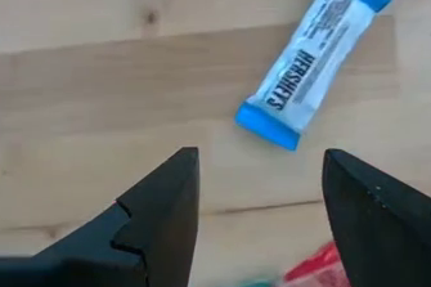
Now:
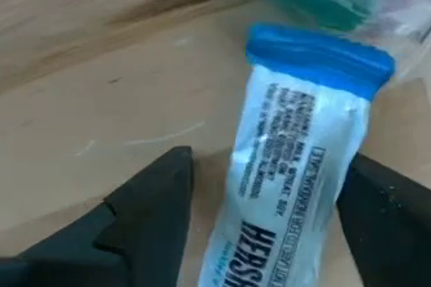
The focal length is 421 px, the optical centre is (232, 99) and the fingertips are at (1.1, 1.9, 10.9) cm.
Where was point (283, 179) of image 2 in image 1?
[326, 32]
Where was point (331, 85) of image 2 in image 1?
out of view
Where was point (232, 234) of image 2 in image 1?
[291, 56]
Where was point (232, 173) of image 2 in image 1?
[302, 24]
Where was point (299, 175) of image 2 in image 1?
[334, 33]
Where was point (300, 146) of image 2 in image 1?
[339, 19]
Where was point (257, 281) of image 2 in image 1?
[297, 83]
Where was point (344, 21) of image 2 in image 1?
out of view
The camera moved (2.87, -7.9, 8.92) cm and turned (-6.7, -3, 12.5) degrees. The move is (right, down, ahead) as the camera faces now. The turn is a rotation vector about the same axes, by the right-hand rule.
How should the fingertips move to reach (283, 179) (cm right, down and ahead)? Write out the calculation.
Match in image 1: (326, 32)
Lens distortion: small
Without the rotation = (326, 32) rotated by (6.7, 3, -12.5) degrees = (329, -43)
Disparity in y = -43 - 179 = -222 px
Pixels from centre = -43 - 99 = -142 px
Depth = (focal length × move down - pixels from centre × move ahead) / disparity = (421 × (-7.9) - (-142) × 8.92) / (-222) = (-3325.9 - (-1266.64)) / (-222) = -2059.26 / (-222) = 9.3 cm
Right of the camera = (x - centre x) × depth / focal length = (283 - 232) × 9.3 / 421 = 1.1 cm
Down from the camera = (y - centre y) × depth / focal length = (179 - 99) × 9.3 / 421 = 1.8 cm
From the fingertips = (right, down, depth) - fingertips = (1.1, 1.8, 9.3) - (1.1, 1.9, 10.9) = (0.0, -0.1, -1.6) cm
Would the fingertips close on that exact spot? yes
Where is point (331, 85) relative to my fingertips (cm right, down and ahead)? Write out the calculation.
Match in image 1: out of view, so can't triangulate
Depth ≈ 8.9 cm
Right of the camera = (x - centre x) × depth / focal length = (331 - 232) × 8.9 / 421 = 2.1 cm
Down from the camera = (y - centre y) × depth / focal length = (85 - 99) × 8.9 / 421 = -0.3 cm
From the fingertips = (right, down, depth) - fingertips = (2.1, -0.3, 8.9) - (1.1, 1.9, 10.9) = (1.0, -2.2, -2.0) cm
Would the fingertips close on that exact spot? no
